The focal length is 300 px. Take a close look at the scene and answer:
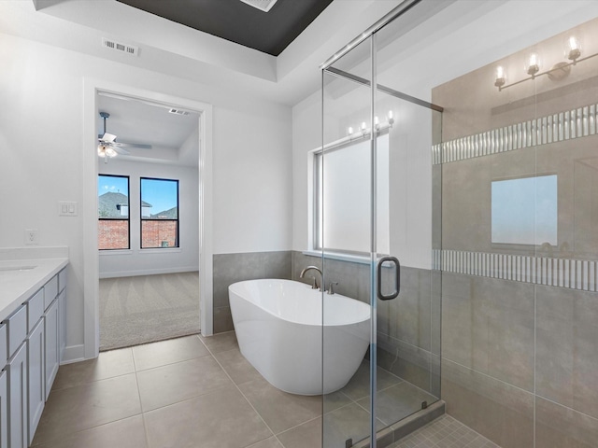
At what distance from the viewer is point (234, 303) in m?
2.75

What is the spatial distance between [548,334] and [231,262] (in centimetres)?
276

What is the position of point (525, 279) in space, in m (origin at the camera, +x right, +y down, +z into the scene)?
(1.03, 0.25, 1.37)

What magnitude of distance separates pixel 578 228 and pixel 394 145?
86cm

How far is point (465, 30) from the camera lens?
1.52 metres

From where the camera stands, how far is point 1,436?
1113 mm

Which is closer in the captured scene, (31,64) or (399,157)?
(399,157)

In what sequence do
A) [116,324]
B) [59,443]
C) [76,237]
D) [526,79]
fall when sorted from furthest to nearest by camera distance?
[116,324] → [76,237] → [59,443] → [526,79]

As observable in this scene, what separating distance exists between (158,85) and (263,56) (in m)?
1.09

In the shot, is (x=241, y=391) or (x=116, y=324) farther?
(x=116, y=324)

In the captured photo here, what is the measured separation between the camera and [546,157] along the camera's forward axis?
1.29 meters

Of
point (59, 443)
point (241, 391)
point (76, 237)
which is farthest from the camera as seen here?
point (76, 237)

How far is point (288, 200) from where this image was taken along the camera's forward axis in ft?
12.5

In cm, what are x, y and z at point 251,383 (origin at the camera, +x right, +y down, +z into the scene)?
(-36, 121, 228)

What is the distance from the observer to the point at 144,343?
2.99m

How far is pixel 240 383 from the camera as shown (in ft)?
7.47

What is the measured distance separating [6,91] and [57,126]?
388 millimetres

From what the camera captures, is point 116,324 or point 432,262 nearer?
point 432,262

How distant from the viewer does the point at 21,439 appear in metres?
1.36

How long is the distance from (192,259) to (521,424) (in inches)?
276

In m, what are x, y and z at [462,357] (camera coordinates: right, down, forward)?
(0.87, 0.71, 1.60)

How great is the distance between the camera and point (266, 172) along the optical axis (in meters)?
3.65

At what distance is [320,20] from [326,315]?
2.35 meters
